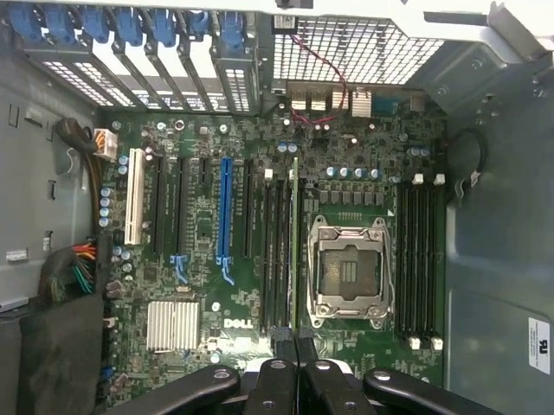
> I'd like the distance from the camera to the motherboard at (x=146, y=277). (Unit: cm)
31.1
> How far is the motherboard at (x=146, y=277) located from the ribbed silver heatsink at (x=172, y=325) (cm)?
5.0
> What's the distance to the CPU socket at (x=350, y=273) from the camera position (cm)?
31.4
